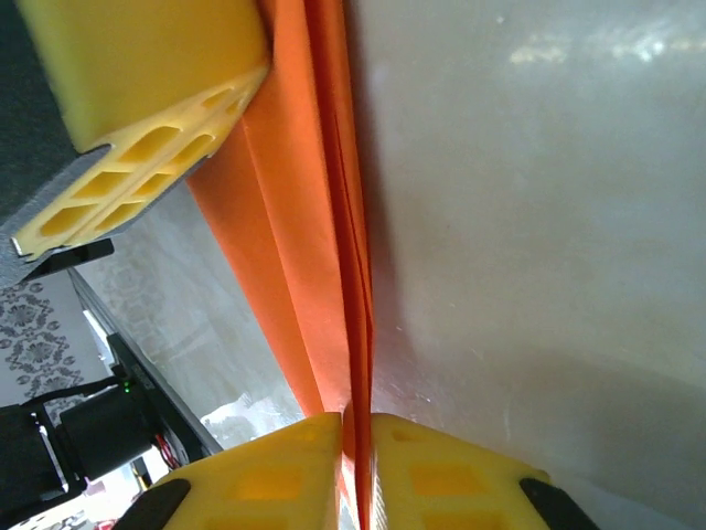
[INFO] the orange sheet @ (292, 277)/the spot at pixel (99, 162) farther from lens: the orange sheet @ (292, 277)
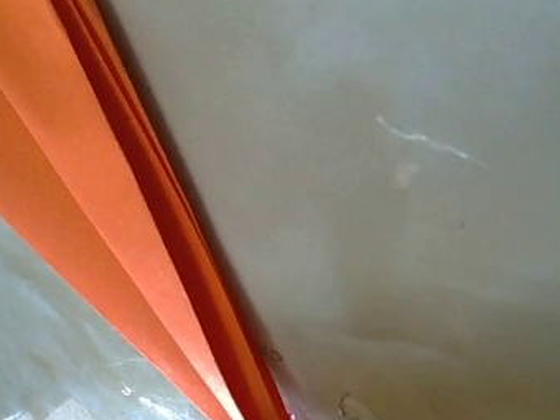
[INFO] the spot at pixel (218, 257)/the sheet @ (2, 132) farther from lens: the sheet @ (2, 132)
